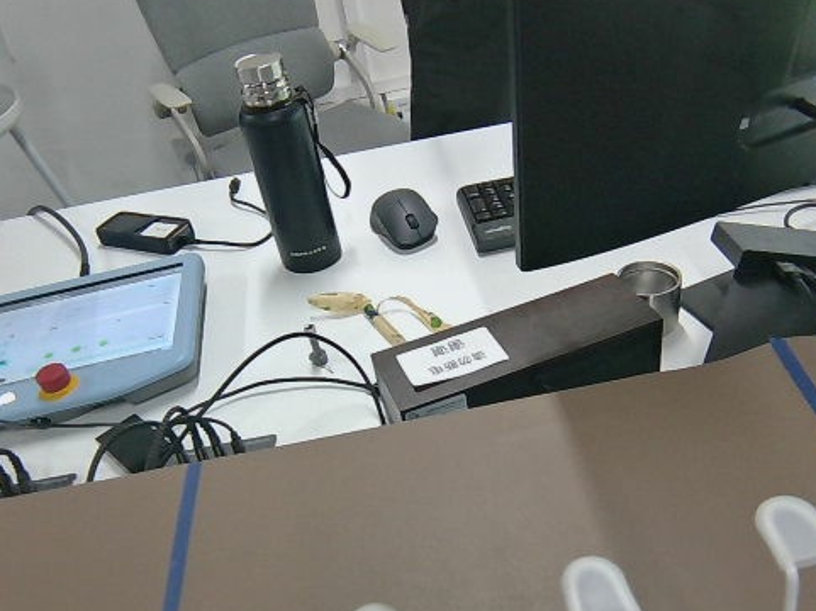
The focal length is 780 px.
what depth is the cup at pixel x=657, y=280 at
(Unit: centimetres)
70.7 centimetres

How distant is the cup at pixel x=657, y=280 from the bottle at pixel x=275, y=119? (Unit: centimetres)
40.1 centimetres

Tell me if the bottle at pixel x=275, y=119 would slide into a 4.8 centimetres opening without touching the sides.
no

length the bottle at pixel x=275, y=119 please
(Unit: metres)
0.228 metres

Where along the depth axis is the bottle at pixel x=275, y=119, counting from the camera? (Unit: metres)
0.774 metres

